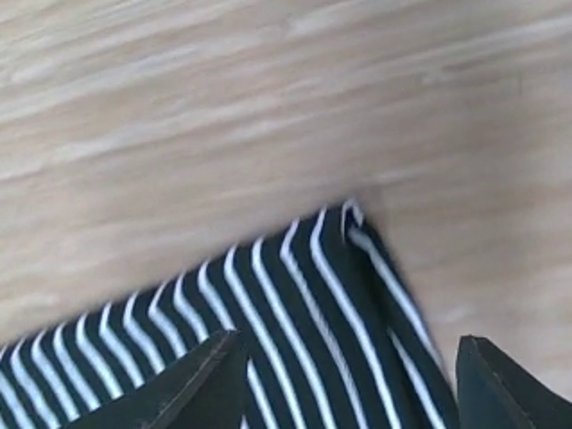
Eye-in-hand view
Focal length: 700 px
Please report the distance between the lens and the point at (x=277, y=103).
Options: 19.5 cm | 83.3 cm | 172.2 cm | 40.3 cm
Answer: 19.5 cm
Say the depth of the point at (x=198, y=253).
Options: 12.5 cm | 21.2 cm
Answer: 21.2 cm
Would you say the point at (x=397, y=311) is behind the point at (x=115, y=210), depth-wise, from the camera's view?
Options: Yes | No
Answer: No
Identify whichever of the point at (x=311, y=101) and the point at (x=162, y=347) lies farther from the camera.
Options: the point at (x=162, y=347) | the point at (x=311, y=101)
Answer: the point at (x=162, y=347)
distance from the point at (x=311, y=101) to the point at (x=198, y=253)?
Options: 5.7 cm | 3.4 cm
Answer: 5.7 cm
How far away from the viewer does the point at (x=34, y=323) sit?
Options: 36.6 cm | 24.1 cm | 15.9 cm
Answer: 24.1 cm
